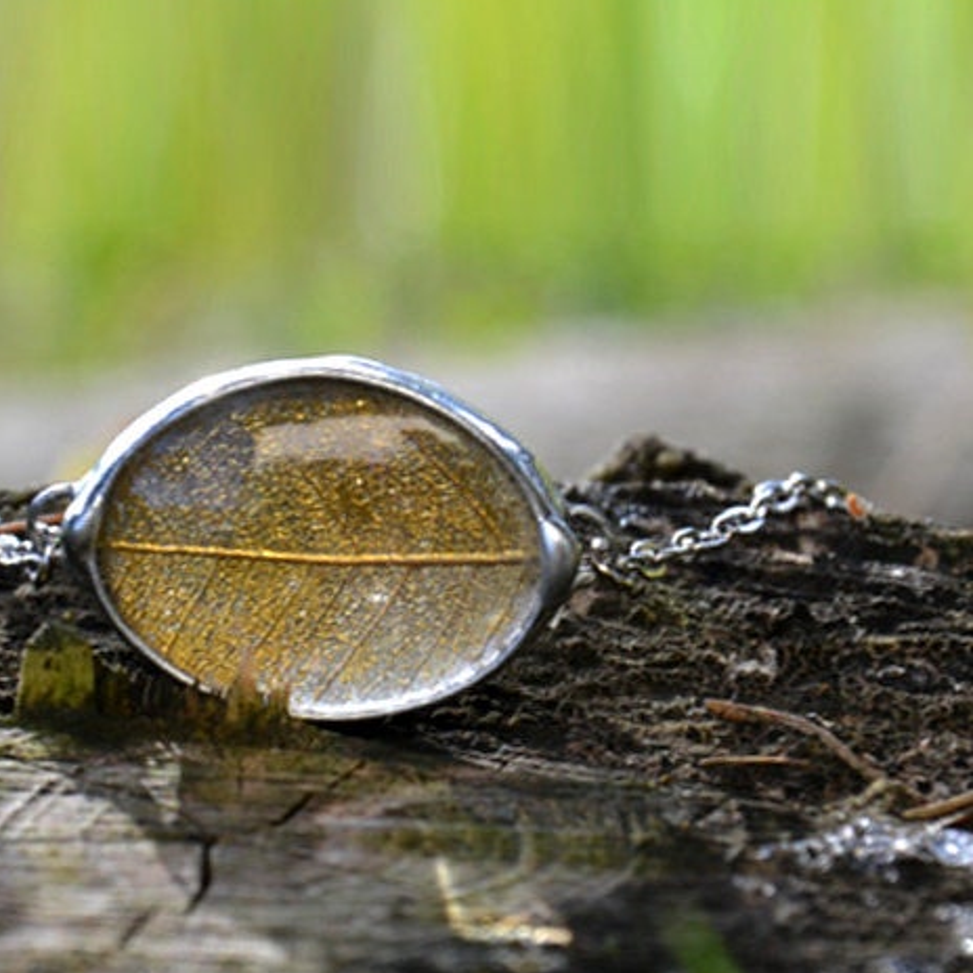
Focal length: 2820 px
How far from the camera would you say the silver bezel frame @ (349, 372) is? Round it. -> 0.16 m.
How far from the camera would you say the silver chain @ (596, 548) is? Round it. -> 0.17 m.
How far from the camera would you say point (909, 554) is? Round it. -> 0.17 m.
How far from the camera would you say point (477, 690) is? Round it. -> 0.16 m.
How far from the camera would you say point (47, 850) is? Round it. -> 0.13 m.
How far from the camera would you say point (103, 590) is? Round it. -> 0.16 m.
